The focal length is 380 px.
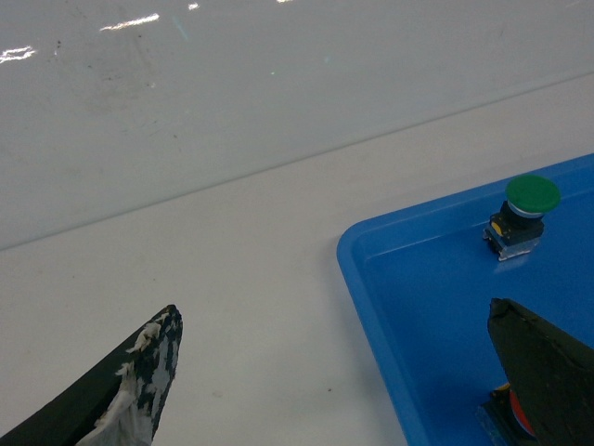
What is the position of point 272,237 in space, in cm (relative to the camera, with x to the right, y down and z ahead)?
(-3.7, 0.3, 40.0)

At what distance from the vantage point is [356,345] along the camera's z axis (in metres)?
0.314

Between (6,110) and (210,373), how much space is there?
33.4cm

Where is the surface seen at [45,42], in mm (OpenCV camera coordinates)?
(-247, -183, 354)

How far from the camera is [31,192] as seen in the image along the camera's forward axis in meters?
0.427

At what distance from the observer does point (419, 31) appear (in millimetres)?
432

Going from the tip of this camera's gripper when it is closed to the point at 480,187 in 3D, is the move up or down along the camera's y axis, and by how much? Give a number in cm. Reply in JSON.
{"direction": "up", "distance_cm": 6.8}

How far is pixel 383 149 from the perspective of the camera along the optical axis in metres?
0.465

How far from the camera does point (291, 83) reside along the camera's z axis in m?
0.428

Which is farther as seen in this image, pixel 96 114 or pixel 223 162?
pixel 223 162

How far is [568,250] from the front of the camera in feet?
1.107

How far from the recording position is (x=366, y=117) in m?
0.472

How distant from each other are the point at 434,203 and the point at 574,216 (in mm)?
136

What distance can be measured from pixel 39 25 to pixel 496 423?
494 millimetres

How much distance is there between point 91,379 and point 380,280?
11.49 inches

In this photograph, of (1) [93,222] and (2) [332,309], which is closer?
(2) [332,309]

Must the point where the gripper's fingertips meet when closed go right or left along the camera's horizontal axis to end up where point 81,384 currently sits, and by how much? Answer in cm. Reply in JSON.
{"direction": "left", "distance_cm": 5.1}

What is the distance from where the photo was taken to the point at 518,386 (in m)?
0.095

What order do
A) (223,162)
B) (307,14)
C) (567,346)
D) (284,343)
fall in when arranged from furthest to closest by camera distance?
(223,162), (307,14), (284,343), (567,346)

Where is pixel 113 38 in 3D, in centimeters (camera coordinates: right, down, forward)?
(-18.9, -19.3, 36.5)

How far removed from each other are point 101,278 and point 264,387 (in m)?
0.222

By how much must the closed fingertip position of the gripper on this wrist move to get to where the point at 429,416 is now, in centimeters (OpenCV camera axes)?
(7.9, 10.8, 17.0)

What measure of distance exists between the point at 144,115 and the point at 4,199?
0.187m

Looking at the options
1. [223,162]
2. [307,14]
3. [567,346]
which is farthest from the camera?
[223,162]

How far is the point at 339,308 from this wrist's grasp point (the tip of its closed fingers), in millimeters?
241

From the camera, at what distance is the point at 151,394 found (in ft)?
0.274

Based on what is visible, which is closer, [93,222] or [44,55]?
[44,55]
